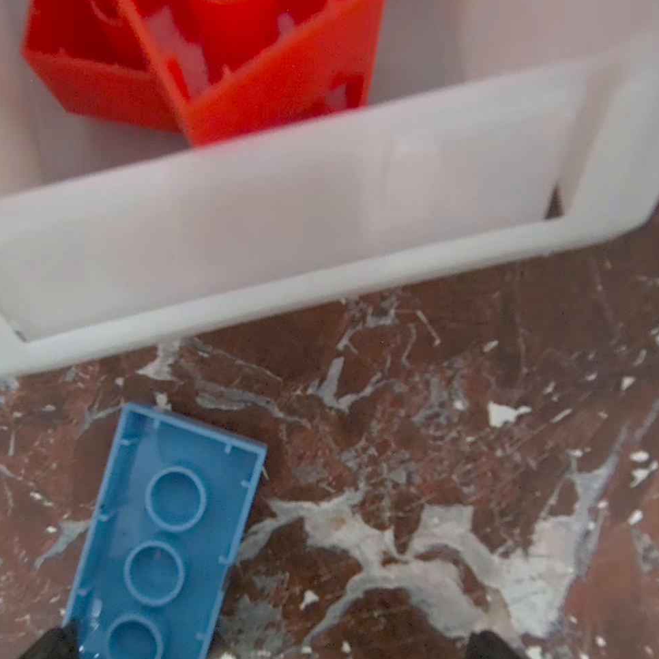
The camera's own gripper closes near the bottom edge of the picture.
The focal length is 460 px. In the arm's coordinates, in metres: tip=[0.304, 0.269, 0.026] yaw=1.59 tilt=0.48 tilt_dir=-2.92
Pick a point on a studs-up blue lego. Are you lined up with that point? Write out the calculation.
Studs-up blue lego: pixel (183, 472)
Going straight down, the gripper lands at: (266, 612)
Error right in the image ≈ -0.017 m
Error up in the image ≈ 0.033 m
Image right, in the arm's axes = (cos(yaw), sin(yaw)) = (cos(1.59), sin(1.59)) = (-0.019, 1.000)
Image up, in the arm's axes = (-sin(yaw), cos(yaw)) = (-1.000, -0.019)
Move = error right · image right + error up · image up = -0.017 · (-0.019, 1.000) + 0.033 · (-1.000, -0.019) = (-0.033, -0.018) m
New position = tip + move = (0.304, 0.269) + (-0.033, -0.018) = (0.271, 0.251) m
Distance to move = √((-0.033)² + (-0.018)²) = 0.038 m
Lined up (within 0.02 m)? 0.038 ≥ 0.02, so no
